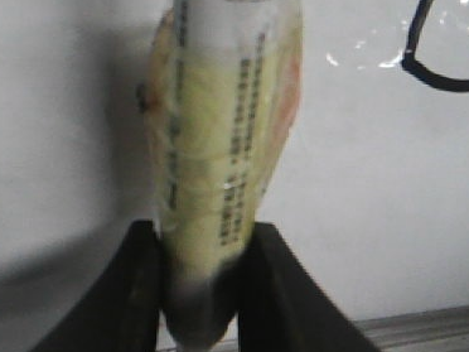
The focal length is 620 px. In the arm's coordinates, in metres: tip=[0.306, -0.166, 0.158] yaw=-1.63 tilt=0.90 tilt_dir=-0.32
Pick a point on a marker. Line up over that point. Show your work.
Marker: at (230, 66)
Where the gripper would land: (202, 269)
Offset right in the picture ≈ -0.011 m (measured parallel to the ground, though from here the point appears right of the landing spot)
Offset up in the picture ≈ 0.019 m
Picture right, in the arm's axes = (cos(yaw), sin(yaw)) = (cos(-1.63), sin(-1.63)) = (-0.059, -0.998)
Picture up, in the arm's axes = (-sin(yaw), cos(yaw)) = (0.998, -0.059)
Move = offset right × picture right + offset up × picture up = -0.011 × (-0.059, -0.998) + 0.019 × (0.998, -0.059) = (0.020, 0.010) m
New position = tip + move = (0.306, -0.166) + (0.020, 0.010) = (0.326, -0.156) m
Length of the move = √(0.020² + 0.010²) = 0.022 m
Lined up before moving (within 0.02 m)? 0.022 ≥ 0.02, so no
